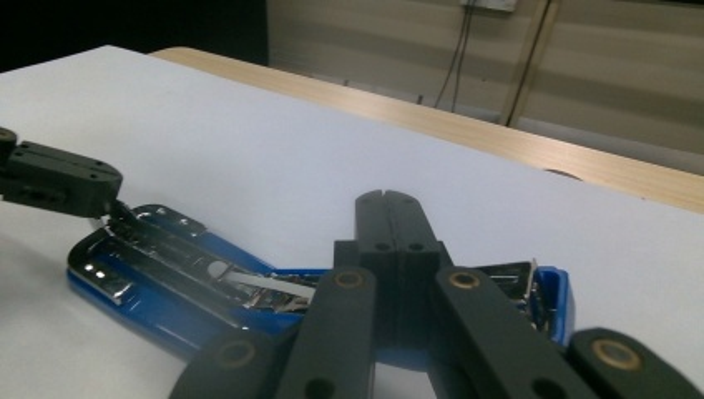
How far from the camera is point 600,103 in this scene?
117.1cm

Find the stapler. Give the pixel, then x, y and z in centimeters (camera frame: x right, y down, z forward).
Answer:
(156, 275), at (-8.6, 3.3, 15.9)

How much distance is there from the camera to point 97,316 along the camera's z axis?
0.164 meters

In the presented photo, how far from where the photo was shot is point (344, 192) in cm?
24.2

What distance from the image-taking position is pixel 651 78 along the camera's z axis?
1.079 meters

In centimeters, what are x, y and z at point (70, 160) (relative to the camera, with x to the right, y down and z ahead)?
(-12.5, -1.8, 16.0)

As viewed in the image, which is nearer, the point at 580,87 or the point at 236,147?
the point at 236,147

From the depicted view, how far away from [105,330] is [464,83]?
53.39 inches

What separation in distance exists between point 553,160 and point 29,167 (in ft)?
1.178

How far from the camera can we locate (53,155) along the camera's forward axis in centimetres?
15.8

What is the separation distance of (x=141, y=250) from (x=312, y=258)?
8.2 centimetres

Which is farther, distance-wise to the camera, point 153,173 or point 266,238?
point 153,173

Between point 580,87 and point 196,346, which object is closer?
point 196,346

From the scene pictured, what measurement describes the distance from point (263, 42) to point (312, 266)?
117.2 cm

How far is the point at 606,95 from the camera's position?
3.770 ft

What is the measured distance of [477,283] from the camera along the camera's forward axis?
0.224 feet

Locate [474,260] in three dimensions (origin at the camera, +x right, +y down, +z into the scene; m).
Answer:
(0.068, 0.033, 0.198)

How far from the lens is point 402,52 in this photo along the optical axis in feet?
4.362
